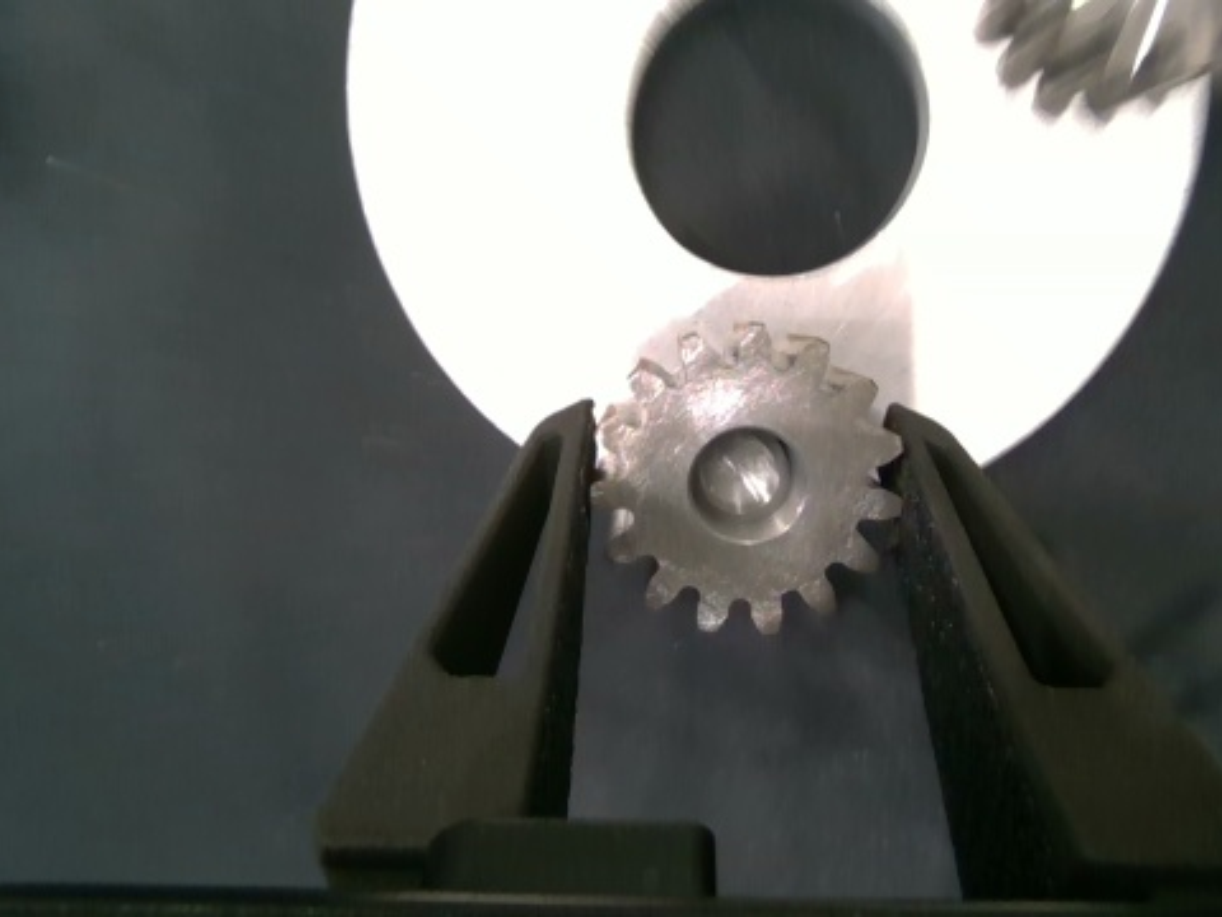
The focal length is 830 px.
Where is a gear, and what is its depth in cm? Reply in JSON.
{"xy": [744, 447], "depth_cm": 12.0}
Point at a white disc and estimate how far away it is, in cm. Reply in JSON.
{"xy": [976, 309], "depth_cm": 14.1}
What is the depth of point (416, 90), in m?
0.138
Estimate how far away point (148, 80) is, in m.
0.144
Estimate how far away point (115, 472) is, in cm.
15.8
